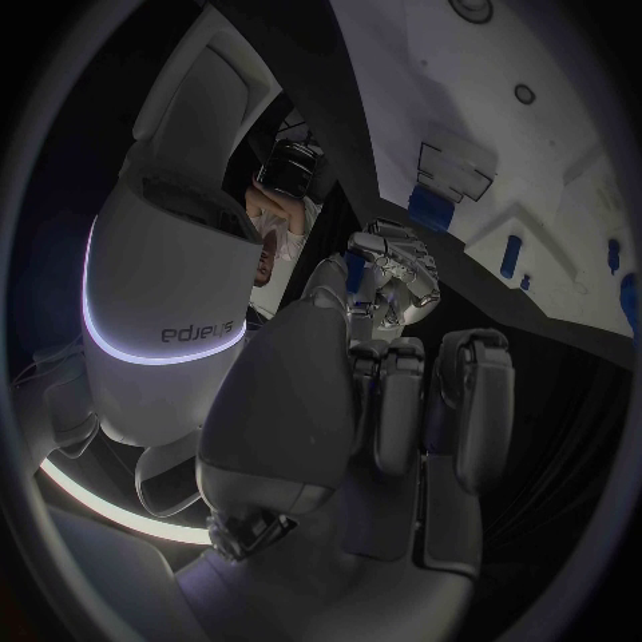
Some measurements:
Given the surface at 186,324 and the surface at 179,399, return the one closer to the camera.
A: the surface at 186,324
B: the surface at 179,399
A: the surface at 186,324
Given the surface at 474,298 and the surface at 415,151, return the one closer to the camera.
A: the surface at 474,298
B: the surface at 415,151
B: the surface at 415,151
Given the surface at 175,353 and the surface at 265,167, return the one closer to the camera.
A: the surface at 265,167
B: the surface at 175,353
B: the surface at 175,353
What distance is the surface at 210,245 from the camera at?
A: 228 millimeters
B: 160 millimeters
B: 160 millimeters
how far between the surface at 186,324 and the surface at 179,399
A: 152 millimeters
B: 234 millimeters
C: 99 millimeters
C: 99 millimeters
What's the spatial distance between the surface at 474,298 and the surface at 210,245?
A: 1326 millimeters
B: 652 millimeters
C: 2695 millimeters
B: 652 millimeters
